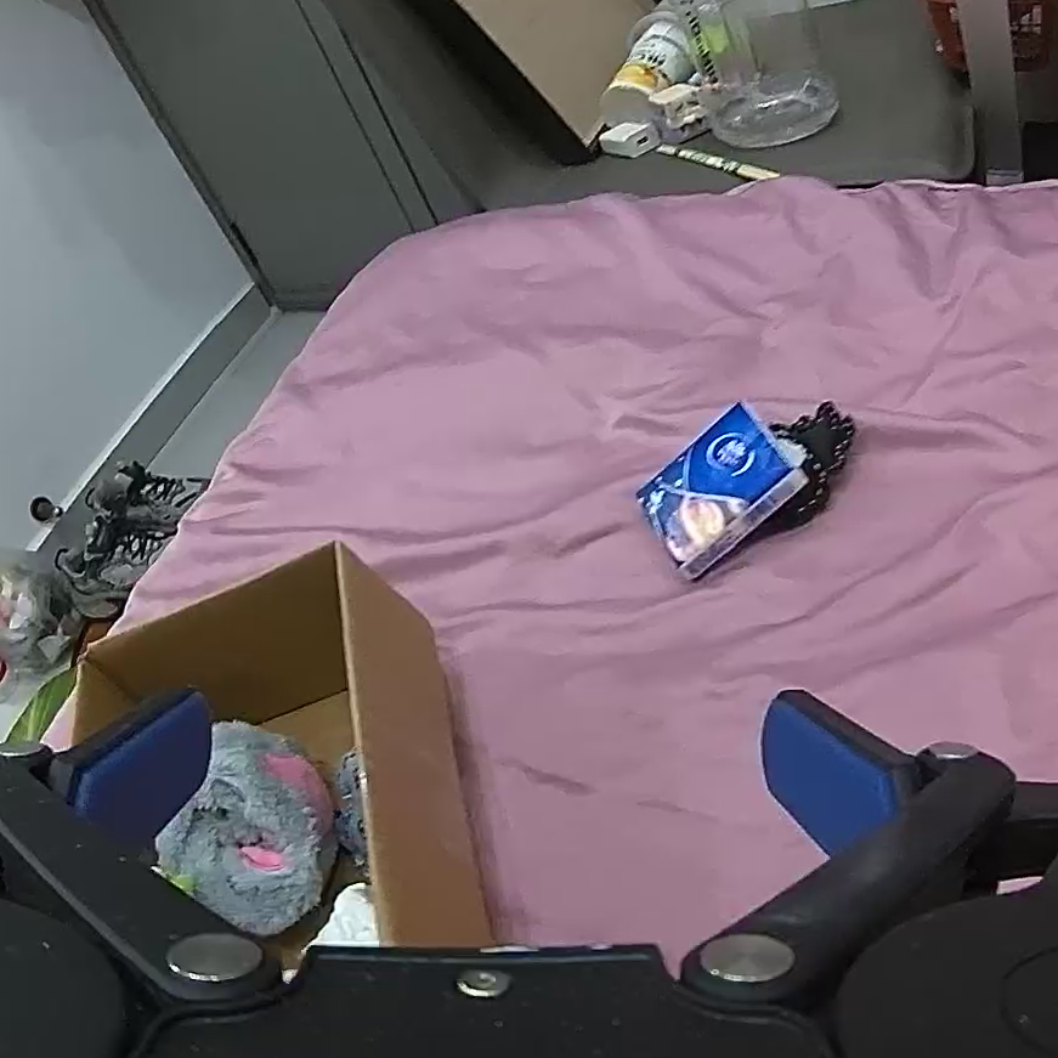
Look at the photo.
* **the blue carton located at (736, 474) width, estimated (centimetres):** 7.4
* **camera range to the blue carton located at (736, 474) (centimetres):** 41.2
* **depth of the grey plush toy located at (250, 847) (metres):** 0.359
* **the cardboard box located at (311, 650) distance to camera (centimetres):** 43.4
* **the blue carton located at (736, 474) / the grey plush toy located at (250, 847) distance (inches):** 10.8
